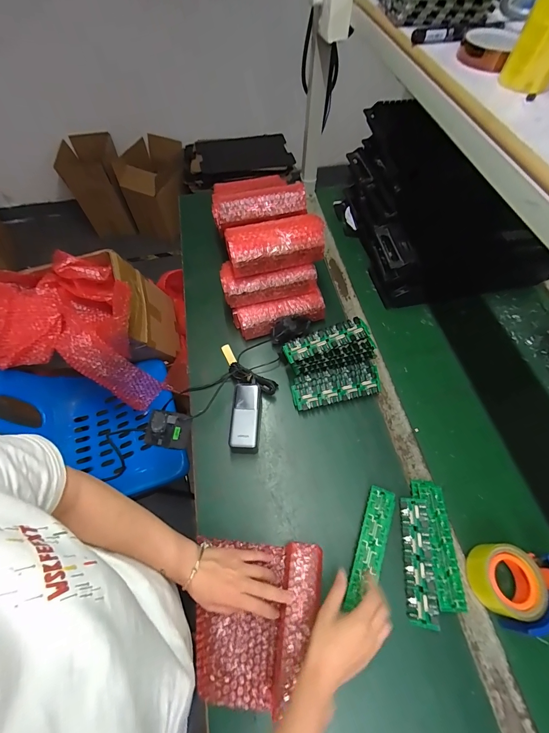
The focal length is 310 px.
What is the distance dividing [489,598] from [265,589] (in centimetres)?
34.7

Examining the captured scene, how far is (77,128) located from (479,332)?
8.263 ft

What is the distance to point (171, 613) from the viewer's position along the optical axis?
0.396 meters

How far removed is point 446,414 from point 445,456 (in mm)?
97

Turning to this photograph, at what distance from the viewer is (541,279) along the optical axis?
0.820 meters

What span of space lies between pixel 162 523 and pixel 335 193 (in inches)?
40.24

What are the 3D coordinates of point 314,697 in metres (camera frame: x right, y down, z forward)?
(0.044, 0.364, 0.336)

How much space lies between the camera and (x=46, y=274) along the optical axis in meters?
0.887

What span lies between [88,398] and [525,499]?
116.0 centimetres

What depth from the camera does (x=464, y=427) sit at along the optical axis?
645mm

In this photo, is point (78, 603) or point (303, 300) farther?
point (303, 300)

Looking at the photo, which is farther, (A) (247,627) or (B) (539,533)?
(B) (539,533)

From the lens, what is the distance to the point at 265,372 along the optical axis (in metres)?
0.698

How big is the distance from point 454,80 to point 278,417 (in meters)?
0.603

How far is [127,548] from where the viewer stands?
0.404m

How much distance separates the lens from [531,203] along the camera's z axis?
12.27 inches

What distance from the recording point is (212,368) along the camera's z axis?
777 millimetres

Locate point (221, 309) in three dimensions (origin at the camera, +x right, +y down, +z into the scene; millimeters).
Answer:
(-141, -150, 808)

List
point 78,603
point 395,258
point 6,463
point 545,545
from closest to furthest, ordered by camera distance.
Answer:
point 78,603
point 6,463
point 545,545
point 395,258

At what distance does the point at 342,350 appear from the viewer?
656 mm

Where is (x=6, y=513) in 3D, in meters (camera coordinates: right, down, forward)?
(-0.202, 0.111, 0.231)

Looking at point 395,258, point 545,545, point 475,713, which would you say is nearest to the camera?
point 475,713

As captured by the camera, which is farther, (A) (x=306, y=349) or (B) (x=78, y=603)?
(A) (x=306, y=349)
